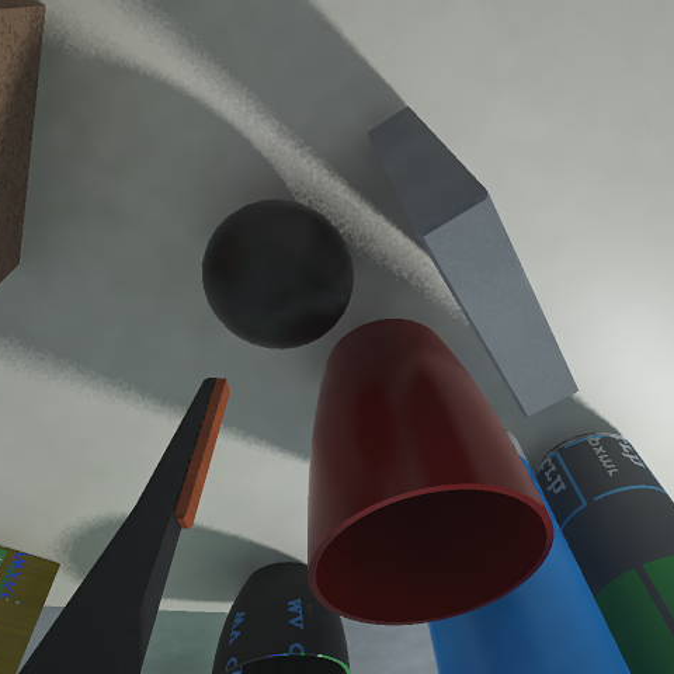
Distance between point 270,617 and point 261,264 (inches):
7.4in
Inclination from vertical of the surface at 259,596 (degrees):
17 degrees
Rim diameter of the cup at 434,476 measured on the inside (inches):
2.5in
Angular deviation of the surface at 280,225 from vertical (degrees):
25 degrees
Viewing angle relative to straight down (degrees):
36 degrees
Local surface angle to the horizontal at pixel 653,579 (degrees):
90 degrees
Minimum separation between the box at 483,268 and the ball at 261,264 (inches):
0.8in
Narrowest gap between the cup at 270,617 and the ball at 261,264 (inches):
6.1in
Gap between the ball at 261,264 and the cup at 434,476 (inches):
0.6in
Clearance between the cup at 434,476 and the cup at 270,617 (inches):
3.7in
